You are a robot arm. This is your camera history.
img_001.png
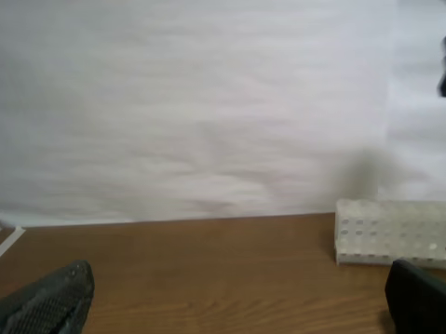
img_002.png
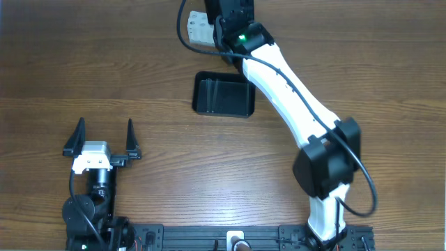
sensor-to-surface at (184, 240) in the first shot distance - 24.2 inches
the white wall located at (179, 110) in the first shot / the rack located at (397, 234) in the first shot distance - 18.3 inches
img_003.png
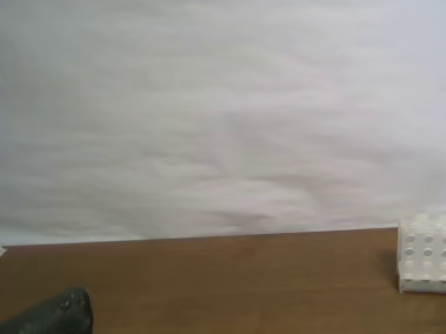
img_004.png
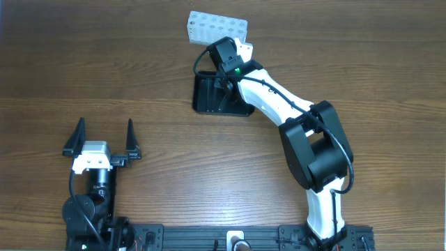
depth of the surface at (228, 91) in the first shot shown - 24.1 inches
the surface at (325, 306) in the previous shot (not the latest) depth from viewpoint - 18.6 inches
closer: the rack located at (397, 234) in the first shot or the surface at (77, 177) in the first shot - the rack located at (397, 234) in the first shot
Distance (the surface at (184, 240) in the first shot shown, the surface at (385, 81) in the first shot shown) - 20.2 inches
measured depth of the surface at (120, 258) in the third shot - 26.3 inches
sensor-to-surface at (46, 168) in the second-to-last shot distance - 28.5 inches
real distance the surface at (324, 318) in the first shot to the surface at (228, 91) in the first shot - 17.1 inches
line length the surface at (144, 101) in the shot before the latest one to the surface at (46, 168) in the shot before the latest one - 8.8 inches
